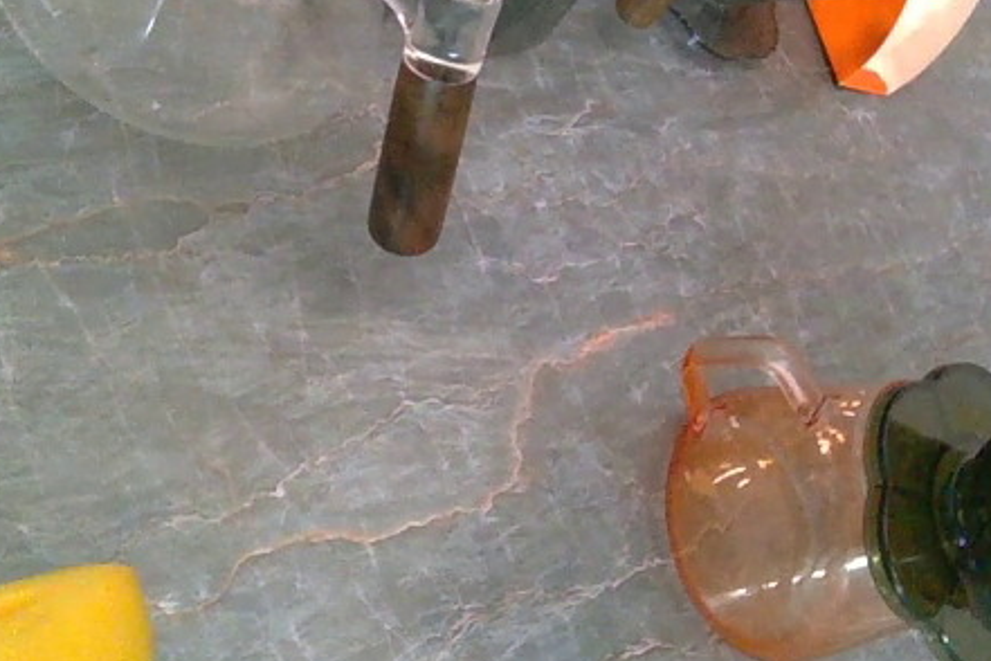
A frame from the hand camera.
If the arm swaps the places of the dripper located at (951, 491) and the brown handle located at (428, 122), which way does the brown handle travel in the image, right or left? right
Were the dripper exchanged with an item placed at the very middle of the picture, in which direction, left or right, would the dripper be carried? left
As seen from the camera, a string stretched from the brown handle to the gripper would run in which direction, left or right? right
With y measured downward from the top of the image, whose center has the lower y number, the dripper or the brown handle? the brown handle
